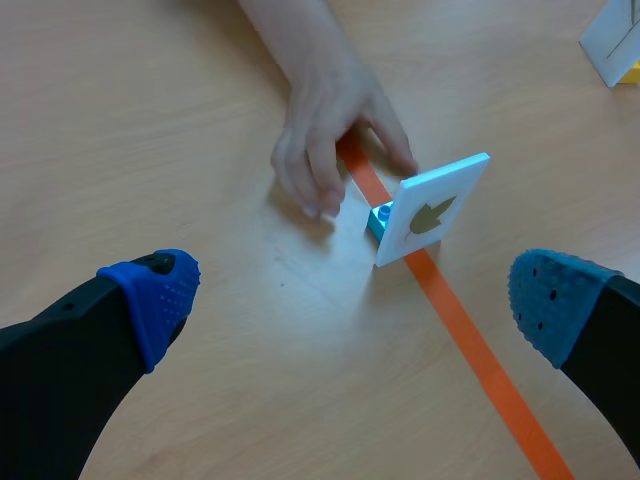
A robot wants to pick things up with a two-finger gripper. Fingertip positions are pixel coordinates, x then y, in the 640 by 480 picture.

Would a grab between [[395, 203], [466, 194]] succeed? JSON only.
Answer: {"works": false, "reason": "too_narrow"}

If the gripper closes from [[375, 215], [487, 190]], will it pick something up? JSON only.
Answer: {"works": true}

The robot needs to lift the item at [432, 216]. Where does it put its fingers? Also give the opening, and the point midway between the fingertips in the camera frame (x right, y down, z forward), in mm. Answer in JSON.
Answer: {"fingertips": [[371, 225], [487, 177]], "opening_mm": 89, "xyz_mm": [69, -30, 249]}

